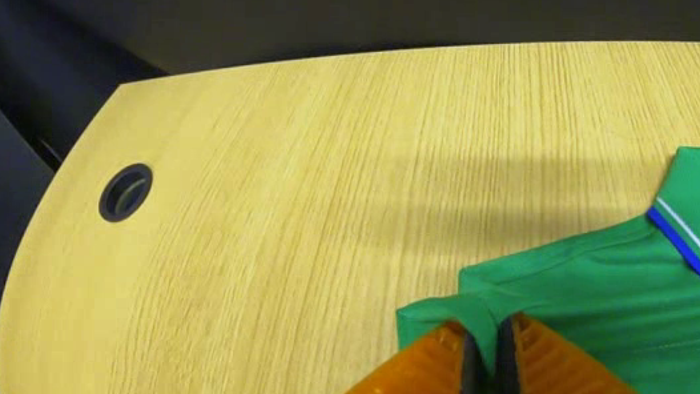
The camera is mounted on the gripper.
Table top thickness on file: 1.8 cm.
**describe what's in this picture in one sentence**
An orange and black gripper is at a piece of green fabric with blue and white trim, lying on a light wood-grain table with a round dark-rimmed hole near one end.

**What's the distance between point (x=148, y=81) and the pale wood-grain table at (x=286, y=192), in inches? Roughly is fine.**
about 10 in

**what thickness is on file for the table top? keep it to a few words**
1.8 cm

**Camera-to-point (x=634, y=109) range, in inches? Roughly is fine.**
about 7 in

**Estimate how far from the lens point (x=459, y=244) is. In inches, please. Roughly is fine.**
about 7 in

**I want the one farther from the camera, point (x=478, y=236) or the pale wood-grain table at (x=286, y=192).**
the pale wood-grain table at (x=286, y=192)

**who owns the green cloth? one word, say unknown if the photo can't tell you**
Unknown

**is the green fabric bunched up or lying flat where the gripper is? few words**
Bunched up at the gripper

